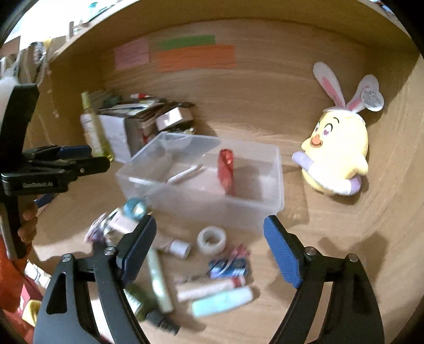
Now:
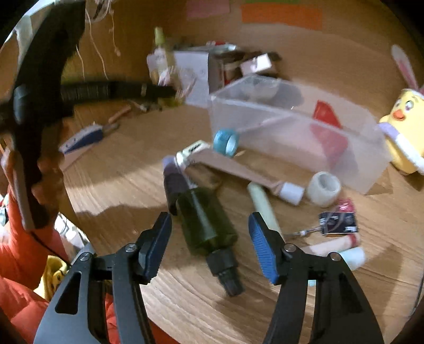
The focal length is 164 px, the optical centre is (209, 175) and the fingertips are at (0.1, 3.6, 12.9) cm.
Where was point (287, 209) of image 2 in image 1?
[179, 260]
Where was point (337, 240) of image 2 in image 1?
[217, 284]
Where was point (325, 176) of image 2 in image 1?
[209, 232]
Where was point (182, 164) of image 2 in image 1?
[103, 231]
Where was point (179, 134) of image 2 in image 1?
[106, 198]
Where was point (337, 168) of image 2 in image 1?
[234, 216]
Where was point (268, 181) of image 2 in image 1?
[163, 240]
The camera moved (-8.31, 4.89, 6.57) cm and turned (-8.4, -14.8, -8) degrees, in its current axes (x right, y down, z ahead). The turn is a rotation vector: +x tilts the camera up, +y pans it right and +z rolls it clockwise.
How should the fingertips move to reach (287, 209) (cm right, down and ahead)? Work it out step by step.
In image 1: (179, 260)
Lens distortion: too large to triangulate
Estimated depth ~ 16.2 cm
Right of the camera ~ 8.5 cm
Down from the camera ~ 3.6 cm
From the fingertips = (right, down, depth) - fingertips = (8.5, 3.6, 16.2) - (0.1, 3.6, 12.9) = (8.4, 0.0, 3.3) cm
Between the fingers? no
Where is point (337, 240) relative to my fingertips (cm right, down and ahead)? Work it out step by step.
In image 1: (217, 284)
Lens distortion: too large to triangulate
Estimated depth ~ 11.3 cm
Right of the camera ~ 12.4 cm
Down from the camera ~ 6.3 cm
From the fingertips = (right, down, depth) - fingertips = (12.4, 6.3, 11.3) - (0.1, 3.6, 12.9) = (12.3, 2.7, -1.6) cm
Between the fingers? no
